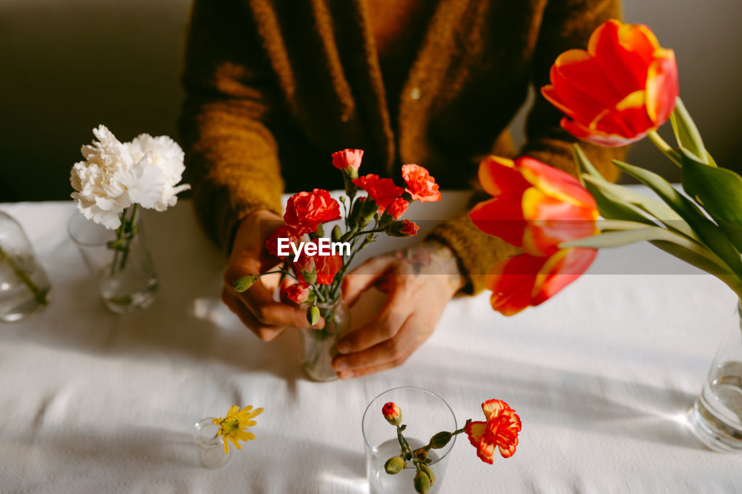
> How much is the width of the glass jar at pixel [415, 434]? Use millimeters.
79 mm
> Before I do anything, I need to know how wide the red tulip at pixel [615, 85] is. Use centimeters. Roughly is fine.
Maybe 8 cm.
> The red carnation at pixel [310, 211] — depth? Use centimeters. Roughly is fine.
44 cm, roughly.
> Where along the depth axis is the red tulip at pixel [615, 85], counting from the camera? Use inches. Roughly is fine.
It's 16 in away.
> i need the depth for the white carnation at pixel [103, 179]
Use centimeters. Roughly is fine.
51 cm, roughly.
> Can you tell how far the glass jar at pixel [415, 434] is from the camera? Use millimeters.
Roughly 566 mm.
